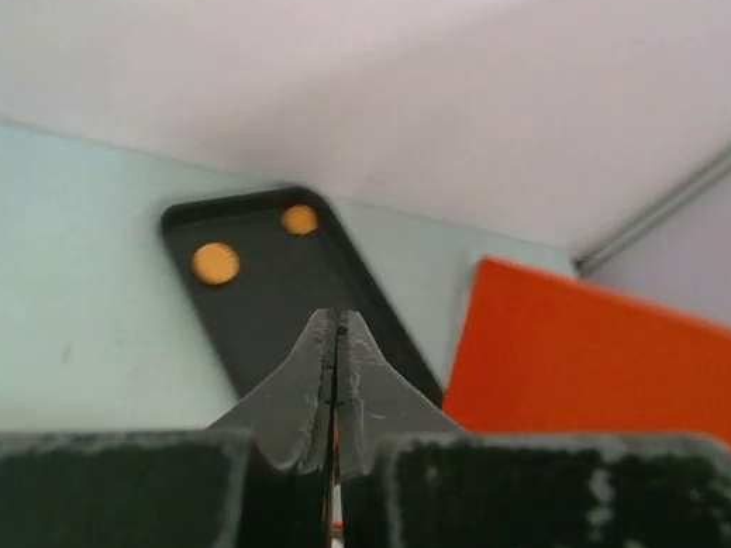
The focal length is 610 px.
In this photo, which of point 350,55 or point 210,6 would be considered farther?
point 350,55

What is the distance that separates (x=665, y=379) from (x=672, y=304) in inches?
25.60

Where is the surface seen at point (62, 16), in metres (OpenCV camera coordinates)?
(-0.278, -0.236, 0.534)

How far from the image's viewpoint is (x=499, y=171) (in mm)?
843

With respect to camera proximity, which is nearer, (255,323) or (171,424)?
(171,424)

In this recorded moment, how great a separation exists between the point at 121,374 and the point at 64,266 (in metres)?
0.123

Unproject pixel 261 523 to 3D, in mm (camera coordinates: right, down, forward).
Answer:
(-8, 18, 44)

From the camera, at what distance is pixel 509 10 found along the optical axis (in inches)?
24.23

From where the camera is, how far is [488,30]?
632 millimetres

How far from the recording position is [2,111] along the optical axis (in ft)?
2.013

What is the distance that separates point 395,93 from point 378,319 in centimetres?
26.8

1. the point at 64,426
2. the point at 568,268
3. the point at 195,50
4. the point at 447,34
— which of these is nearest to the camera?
the point at 64,426

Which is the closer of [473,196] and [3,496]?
[3,496]

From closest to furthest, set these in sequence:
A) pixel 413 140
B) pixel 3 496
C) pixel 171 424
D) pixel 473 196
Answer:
1. pixel 3 496
2. pixel 171 424
3. pixel 413 140
4. pixel 473 196

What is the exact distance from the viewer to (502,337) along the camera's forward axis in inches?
19.21

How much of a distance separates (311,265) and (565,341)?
37.3 cm

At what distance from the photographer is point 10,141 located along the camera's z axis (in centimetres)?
61.7

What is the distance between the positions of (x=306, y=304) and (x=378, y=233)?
0.180m

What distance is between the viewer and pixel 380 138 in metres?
0.748

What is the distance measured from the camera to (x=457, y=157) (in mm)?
801

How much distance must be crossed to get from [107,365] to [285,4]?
14.82 inches

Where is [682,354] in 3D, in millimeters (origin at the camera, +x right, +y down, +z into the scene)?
(186, 47, 363)

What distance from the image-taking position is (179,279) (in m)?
0.635
